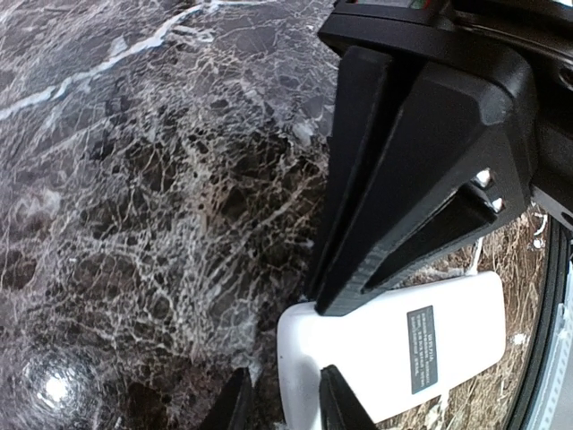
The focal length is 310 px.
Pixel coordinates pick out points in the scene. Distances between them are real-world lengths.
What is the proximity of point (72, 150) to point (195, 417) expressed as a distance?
0.355 feet

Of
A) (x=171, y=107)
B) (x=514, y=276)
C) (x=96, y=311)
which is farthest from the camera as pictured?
(x=514, y=276)

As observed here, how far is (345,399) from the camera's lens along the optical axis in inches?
2.73

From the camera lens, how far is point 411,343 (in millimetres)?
110

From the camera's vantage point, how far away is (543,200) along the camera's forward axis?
7.1 cm

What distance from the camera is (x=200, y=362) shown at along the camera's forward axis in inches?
3.84

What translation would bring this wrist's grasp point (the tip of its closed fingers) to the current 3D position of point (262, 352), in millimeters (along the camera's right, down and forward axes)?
(-8, -4, 14)

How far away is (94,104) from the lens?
0.339 ft

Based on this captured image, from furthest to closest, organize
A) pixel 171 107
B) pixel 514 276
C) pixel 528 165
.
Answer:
pixel 514 276 → pixel 171 107 → pixel 528 165

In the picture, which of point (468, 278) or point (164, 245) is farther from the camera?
point (468, 278)

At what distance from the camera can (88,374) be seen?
8.1 centimetres

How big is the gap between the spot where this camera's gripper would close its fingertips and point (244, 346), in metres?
0.020

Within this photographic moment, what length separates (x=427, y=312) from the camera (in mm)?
116

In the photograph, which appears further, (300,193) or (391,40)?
(300,193)

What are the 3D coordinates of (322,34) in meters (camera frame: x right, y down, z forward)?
(0.014, -0.059, 0.087)

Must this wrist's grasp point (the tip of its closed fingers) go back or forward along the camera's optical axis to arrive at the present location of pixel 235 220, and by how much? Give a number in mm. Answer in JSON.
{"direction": "forward", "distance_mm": 23}

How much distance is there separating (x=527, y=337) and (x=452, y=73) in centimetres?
24.6

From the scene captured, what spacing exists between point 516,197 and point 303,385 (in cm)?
8.9

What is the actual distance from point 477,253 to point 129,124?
205 mm

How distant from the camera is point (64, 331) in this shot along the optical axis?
0.268 ft

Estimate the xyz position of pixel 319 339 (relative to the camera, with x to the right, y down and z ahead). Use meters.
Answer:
(0.014, 0.041, 0.097)

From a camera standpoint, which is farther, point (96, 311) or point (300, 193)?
point (300, 193)

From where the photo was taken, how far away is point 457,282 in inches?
5.09

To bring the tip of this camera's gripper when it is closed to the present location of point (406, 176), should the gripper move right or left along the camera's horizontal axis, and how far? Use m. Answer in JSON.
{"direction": "right", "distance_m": 0.025}

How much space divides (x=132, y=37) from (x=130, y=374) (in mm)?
142

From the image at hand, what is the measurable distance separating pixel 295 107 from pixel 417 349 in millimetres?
121

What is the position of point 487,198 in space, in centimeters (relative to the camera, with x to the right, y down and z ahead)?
(6.5, -0.6, 8.1)
